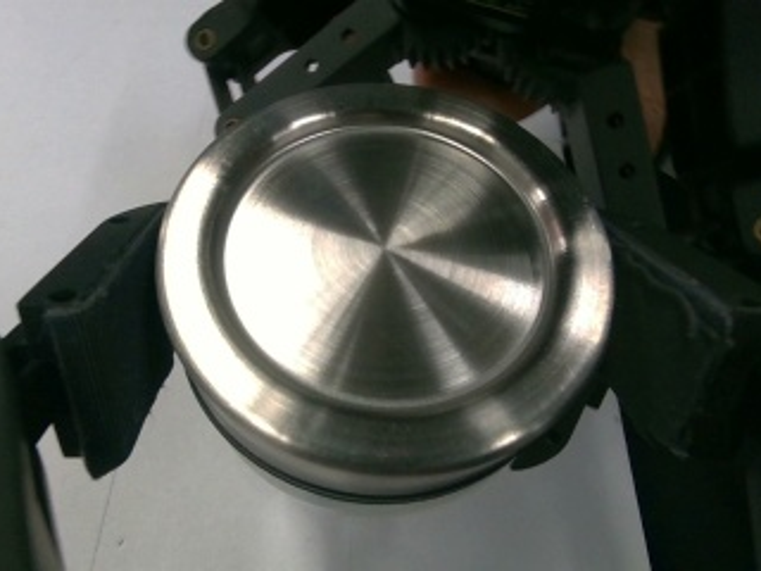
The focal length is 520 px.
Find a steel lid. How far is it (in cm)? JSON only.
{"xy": [386, 272], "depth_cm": 8.1}
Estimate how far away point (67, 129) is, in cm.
28.1
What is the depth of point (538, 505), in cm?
19.4
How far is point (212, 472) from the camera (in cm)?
20.0
